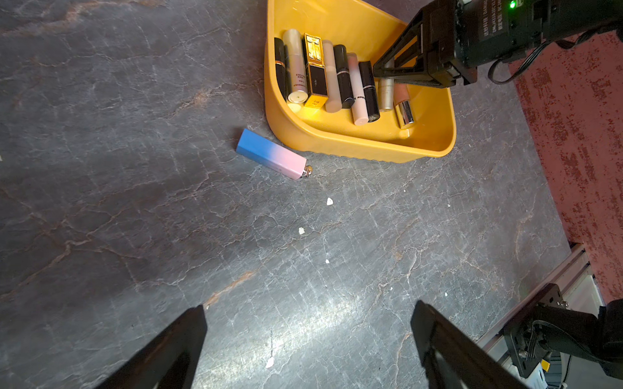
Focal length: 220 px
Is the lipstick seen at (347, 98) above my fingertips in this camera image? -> Yes.
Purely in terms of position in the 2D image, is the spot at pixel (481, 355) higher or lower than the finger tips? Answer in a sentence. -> The spot at pixel (481, 355) is lower in the 2D image.
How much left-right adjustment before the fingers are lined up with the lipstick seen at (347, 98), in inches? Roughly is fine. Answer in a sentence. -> To line the gripper up with the lipstick seen at (347, 98), it needs to move 2 in right.
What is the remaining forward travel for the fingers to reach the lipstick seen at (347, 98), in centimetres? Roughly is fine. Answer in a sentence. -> Only counting the approach direction, the lipstick seen at (347, 98) is forward of the fingertip plane by 23 cm.
